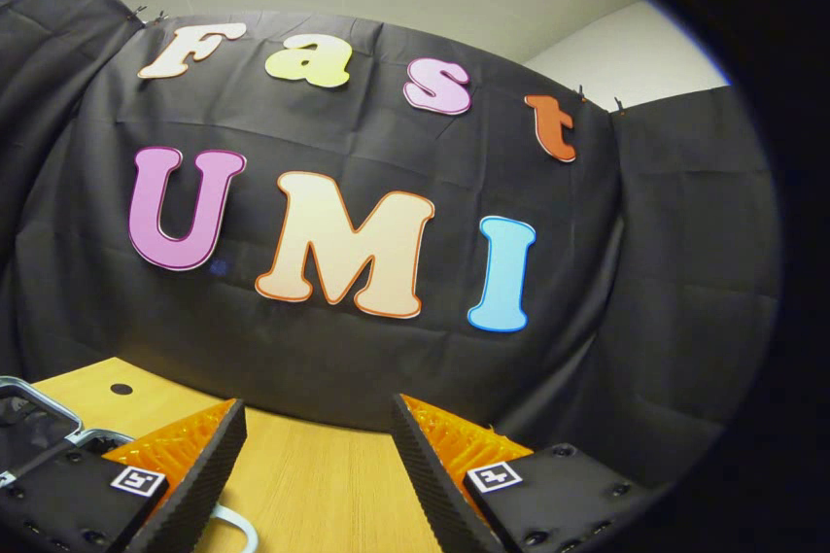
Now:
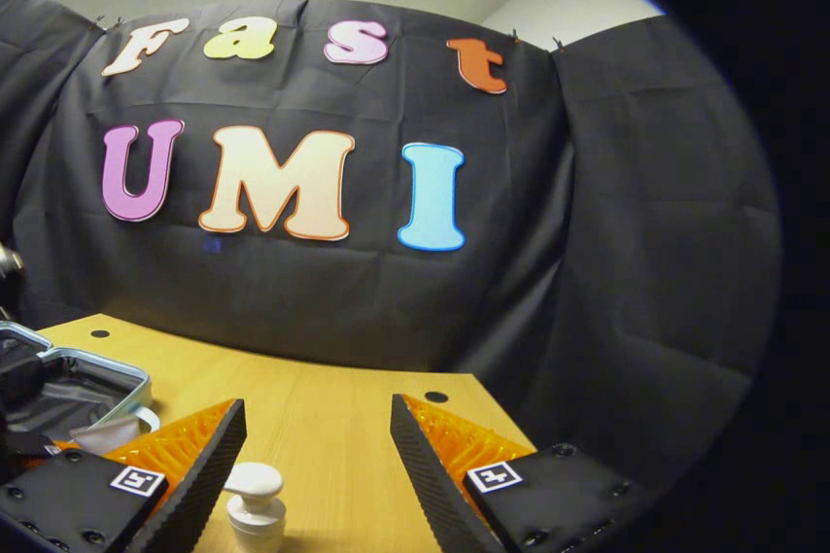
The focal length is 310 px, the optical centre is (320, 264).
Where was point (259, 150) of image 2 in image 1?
[332, 206]
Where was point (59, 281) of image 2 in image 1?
[67, 314]
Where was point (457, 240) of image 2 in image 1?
[520, 322]
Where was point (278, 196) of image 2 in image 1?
[350, 265]
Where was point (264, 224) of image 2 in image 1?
[332, 297]
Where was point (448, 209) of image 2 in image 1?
[517, 290]
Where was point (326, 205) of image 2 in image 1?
[401, 280]
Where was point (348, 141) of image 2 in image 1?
[428, 207]
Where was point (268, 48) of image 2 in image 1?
[343, 77]
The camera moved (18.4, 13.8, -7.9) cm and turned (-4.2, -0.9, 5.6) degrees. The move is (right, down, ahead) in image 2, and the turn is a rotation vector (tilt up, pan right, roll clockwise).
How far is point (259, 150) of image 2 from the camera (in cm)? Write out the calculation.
Match in image 1: (332, 206)
Lens distortion: too large to triangulate
Estimated depth ≈ 77.2 cm
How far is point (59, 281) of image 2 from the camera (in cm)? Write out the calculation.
Match in image 1: (67, 314)
Lens distortion: too large to triangulate
Estimated depth ≈ 81.8 cm
